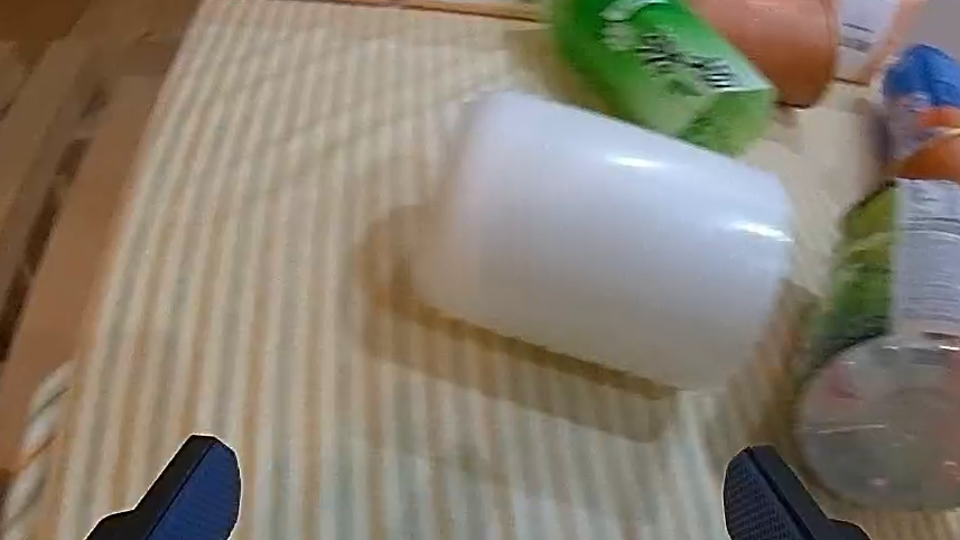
Could a parallel gripper set to 160 millimetres close around the white cup? (yes/no)
=> yes
Do you think the white cup or the small green bottle is closer to the camera? Reply in plain English.
=> The white cup is closer.
From the image, estimate how long the white cup really is. Reply in plain English.
=> About 95 millimetres.
